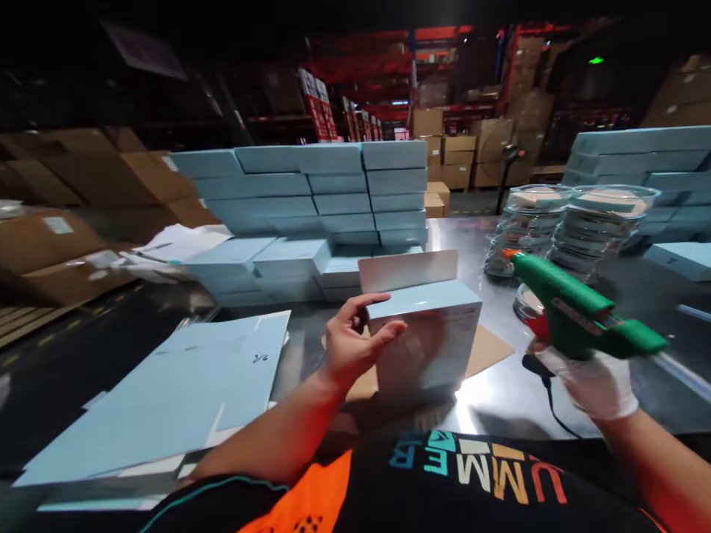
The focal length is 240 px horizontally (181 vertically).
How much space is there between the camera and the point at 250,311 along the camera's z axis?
0.726 m

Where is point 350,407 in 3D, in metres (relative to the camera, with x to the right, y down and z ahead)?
(-0.007, 0.301, 0.384)

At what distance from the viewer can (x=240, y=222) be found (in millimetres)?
763

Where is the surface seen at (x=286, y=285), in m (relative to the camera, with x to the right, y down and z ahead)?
(-0.167, 0.065, 0.636)

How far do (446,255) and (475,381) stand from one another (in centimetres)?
32.1

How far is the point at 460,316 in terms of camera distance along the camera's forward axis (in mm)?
260

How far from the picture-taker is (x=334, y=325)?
0.275 meters

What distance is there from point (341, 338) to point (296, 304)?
1.443ft

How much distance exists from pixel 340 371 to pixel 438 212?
5.681ft

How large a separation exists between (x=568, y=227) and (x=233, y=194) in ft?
2.891

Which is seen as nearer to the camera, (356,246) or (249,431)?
(249,431)

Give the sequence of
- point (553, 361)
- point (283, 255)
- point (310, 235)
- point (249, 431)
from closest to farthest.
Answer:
1. point (553, 361)
2. point (249, 431)
3. point (283, 255)
4. point (310, 235)

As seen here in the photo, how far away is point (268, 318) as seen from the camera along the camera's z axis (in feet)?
1.911

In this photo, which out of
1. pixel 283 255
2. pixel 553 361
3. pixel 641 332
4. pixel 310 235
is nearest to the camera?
pixel 641 332

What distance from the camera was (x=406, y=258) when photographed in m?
0.293

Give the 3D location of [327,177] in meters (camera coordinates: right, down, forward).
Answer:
(-0.062, -0.280, 0.589)

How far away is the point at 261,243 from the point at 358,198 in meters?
0.303

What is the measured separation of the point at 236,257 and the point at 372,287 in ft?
1.482

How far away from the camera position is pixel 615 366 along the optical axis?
18.4cm

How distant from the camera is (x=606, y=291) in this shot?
56.3 centimetres

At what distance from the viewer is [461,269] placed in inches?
36.89

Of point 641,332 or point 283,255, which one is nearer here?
point 641,332
